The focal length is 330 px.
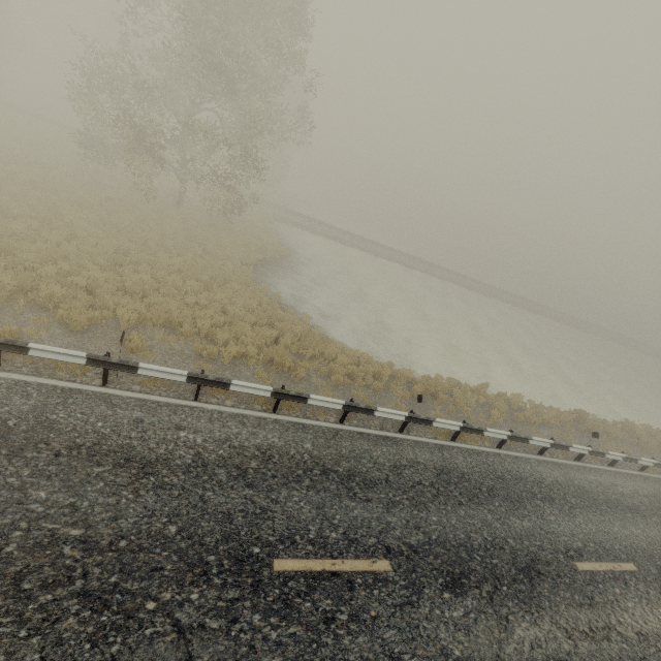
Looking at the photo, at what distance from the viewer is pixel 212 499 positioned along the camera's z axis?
6008mm

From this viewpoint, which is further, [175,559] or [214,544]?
[214,544]

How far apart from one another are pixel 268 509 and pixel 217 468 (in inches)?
51.4

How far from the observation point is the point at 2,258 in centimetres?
1075

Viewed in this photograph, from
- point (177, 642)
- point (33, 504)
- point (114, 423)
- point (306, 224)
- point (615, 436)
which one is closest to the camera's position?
point (177, 642)

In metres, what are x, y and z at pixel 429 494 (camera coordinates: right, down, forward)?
(2.42, 4.02, 8.12)

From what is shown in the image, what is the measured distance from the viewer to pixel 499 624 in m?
5.96

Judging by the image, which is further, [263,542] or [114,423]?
[114,423]

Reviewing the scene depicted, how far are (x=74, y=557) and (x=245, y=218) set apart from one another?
27248 mm

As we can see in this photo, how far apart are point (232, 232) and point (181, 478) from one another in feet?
65.5

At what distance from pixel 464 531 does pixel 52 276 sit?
14.1 m

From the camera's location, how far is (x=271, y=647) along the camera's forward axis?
4531 millimetres

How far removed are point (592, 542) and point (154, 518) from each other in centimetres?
1067

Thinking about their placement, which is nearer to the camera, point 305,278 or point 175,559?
point 175,559

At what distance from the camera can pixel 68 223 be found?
14.6m

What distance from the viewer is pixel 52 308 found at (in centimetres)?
912

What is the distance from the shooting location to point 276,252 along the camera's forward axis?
23.9 m

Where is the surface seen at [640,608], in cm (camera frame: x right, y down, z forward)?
(700, 627, 745)

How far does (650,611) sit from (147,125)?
83.2 ft

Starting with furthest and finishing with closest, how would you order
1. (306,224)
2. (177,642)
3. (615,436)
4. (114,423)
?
(306,224)
(615,436)
(114,423)
(177,642)

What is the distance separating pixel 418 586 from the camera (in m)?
6.02

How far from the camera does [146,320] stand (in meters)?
10.4

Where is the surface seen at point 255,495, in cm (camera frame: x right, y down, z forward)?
(-145, 319, 639)
